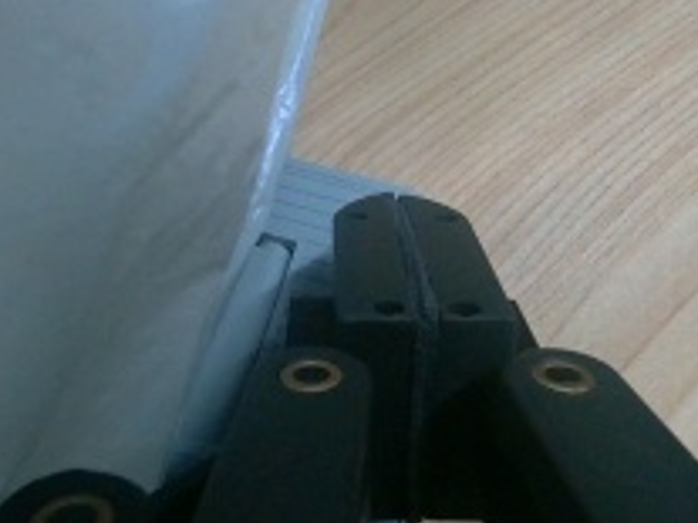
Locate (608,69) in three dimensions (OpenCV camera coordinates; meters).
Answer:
(0.057, -0.043, 0.162)

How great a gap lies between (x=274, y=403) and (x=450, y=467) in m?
0.024

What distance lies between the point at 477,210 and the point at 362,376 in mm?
77

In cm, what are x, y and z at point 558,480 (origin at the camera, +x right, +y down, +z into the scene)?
(1.7, 1.8, 6.1)

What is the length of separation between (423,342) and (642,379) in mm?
63

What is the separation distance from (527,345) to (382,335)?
0.058ft

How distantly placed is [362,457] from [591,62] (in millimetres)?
129

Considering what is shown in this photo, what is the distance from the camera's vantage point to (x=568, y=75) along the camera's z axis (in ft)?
0.528

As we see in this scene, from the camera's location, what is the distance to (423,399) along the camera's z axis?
8.0cm

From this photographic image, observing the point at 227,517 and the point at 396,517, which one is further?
the point at 396,517

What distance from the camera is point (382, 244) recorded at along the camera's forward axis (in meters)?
0.093

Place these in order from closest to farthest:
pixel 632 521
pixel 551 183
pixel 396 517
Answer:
pixel 632 521 → pixel 396 517 → pixel 551 183

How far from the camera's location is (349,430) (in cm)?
6.6

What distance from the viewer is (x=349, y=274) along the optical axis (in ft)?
0.282

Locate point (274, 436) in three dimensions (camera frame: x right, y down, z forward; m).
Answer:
(-0.007, 0.015, 0.065)

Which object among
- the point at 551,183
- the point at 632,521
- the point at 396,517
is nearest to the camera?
the point at 632,521

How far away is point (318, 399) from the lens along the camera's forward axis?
70 millimetres

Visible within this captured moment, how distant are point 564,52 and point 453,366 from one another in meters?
0.111

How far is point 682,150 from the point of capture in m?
0.149

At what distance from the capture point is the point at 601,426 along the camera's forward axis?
0.066 meters

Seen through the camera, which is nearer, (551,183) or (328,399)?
(328,399)

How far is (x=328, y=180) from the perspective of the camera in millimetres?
127
